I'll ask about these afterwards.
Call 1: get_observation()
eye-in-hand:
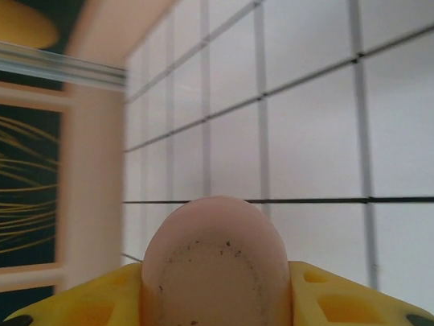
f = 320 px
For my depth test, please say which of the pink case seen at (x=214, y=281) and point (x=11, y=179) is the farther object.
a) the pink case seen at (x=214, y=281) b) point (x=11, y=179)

b

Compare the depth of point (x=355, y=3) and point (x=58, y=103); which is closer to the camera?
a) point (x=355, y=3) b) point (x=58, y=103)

a

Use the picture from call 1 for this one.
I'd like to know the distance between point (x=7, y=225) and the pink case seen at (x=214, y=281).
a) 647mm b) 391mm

a

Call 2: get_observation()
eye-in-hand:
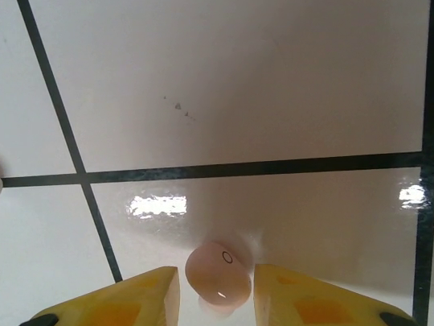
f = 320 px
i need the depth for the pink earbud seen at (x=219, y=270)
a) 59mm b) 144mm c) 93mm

c

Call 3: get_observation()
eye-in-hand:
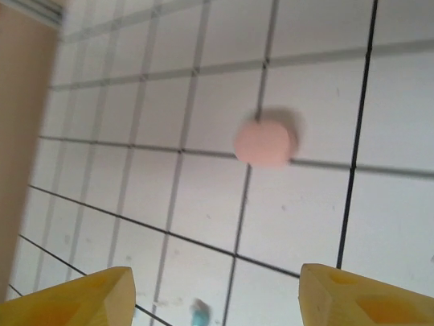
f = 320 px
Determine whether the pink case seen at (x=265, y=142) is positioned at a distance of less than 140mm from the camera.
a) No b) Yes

a

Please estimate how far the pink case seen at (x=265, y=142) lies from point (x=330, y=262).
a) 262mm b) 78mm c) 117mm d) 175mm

c

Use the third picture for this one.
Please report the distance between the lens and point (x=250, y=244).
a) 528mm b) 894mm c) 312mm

c

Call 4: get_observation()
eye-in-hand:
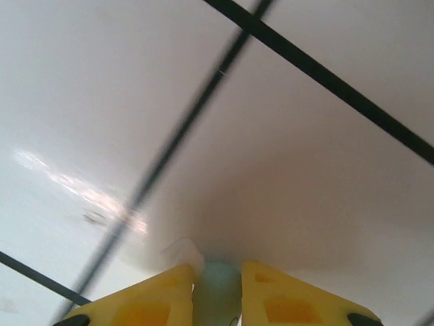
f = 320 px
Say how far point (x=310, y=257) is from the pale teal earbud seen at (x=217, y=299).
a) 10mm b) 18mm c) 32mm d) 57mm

c

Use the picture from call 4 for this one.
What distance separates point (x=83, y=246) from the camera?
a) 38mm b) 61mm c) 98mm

c

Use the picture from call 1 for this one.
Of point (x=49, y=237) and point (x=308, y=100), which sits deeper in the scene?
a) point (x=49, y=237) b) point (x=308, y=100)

a

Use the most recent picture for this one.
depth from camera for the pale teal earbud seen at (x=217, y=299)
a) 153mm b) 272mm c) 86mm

c

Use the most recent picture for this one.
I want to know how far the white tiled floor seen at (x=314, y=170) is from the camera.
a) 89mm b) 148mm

a

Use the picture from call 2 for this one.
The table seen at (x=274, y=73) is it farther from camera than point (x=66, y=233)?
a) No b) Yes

a

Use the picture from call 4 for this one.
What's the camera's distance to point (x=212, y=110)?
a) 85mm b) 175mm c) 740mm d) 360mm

a

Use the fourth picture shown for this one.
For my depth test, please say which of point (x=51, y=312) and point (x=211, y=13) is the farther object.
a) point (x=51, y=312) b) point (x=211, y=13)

a

